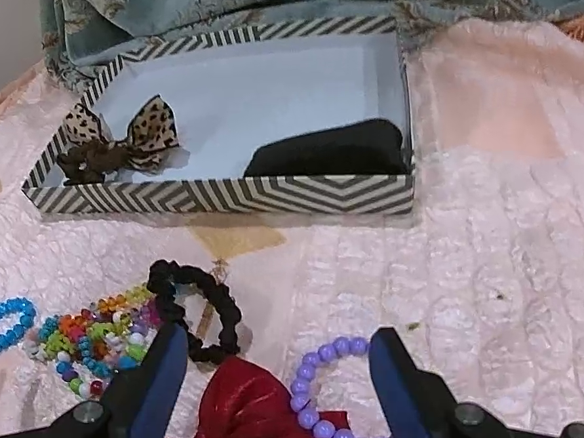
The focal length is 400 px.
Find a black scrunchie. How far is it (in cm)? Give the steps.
Pixel: (166, 275)
Endpoints: (168, 322), (229, 291)
Apparent span = √((229 − 168)² + (322 − 291)²) = 68 px
Real span ≈ 3.9 cm
Distance from the camera = focal length × real span ÷ apparent span = 400 × 3.9 ÷ 68 = 22.9 cm
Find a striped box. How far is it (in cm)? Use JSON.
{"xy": [276, 195], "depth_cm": 25.1}
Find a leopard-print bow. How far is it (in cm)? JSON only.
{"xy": [94, 157], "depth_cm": 31.1}
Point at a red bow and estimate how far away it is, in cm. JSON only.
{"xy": [250, 435], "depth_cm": 15.9}
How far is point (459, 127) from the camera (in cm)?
28.0
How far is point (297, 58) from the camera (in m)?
0.383
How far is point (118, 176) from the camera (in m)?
0.338
